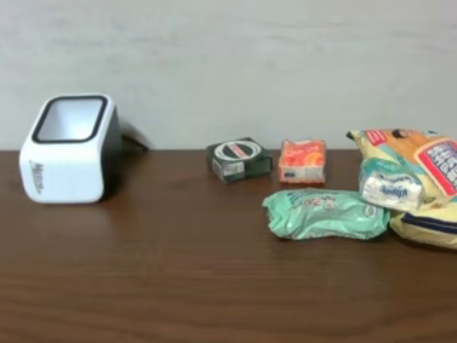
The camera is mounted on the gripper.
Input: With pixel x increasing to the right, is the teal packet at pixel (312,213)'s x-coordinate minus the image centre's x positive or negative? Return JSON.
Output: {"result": "positive"}
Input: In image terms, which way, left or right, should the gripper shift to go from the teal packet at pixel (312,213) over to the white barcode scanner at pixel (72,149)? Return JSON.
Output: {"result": "left"}
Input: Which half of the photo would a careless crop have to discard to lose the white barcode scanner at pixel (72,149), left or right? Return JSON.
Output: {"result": "left"}
